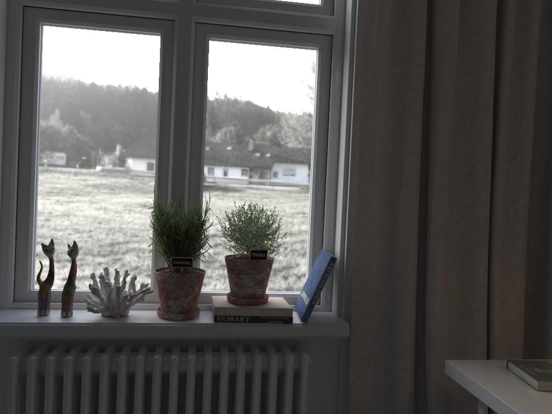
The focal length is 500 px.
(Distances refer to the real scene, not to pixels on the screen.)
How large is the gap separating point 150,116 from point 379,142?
0.74 meters

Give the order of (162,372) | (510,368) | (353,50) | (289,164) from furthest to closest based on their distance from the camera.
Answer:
(289,164), (353,50), (162,372), (510,368)

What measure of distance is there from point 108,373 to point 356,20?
1292 millimetres

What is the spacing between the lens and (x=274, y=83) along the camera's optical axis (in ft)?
5.52

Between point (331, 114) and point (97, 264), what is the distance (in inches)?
35.8

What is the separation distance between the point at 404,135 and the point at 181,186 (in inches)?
28.0

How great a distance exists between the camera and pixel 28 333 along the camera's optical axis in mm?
1400

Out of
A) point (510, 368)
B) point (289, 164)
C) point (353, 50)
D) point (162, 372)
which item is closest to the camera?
point (510, 368)

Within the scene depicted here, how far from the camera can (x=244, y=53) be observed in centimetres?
167

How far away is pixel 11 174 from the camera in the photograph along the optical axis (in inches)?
60.2

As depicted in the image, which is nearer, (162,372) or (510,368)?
(510,368)

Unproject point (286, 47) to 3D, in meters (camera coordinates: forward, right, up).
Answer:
(1.69, 0.03, 0.54)

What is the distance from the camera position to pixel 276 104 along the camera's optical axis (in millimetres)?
1688

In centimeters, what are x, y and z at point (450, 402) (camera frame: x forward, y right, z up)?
(154, 54, -60)

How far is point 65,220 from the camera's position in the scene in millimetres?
1603

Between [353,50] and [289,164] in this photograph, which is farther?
[289,164]

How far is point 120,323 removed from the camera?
1442 mm

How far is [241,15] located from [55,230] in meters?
0.91

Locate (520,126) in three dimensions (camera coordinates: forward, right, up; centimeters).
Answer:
(157, 77, 25)

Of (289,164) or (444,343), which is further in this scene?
(289,164)

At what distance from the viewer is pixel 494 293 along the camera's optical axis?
1.53 meters

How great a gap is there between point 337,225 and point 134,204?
667 mm

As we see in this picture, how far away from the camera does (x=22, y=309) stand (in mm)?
1546
